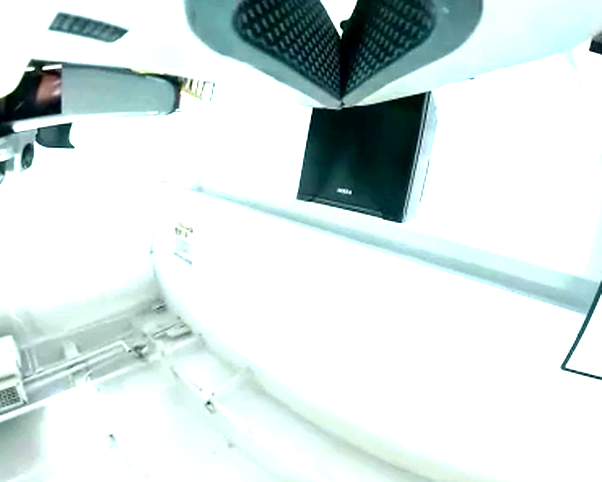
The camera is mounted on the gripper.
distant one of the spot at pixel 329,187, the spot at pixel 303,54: spot at pixel 329,187
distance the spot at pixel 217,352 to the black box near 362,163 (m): 2.410
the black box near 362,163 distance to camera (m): 0.754
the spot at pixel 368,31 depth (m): 0.075
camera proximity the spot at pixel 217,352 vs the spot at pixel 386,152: spot at pixel 386,152
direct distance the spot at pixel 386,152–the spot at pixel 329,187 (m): 0.230
